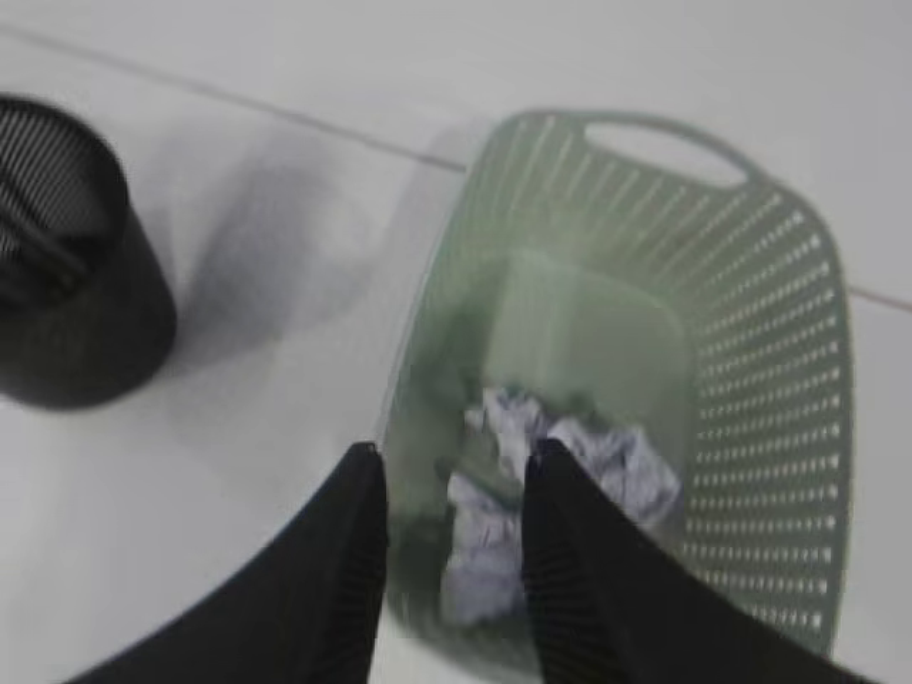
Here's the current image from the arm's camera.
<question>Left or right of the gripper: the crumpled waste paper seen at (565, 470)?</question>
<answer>Right.</answer>
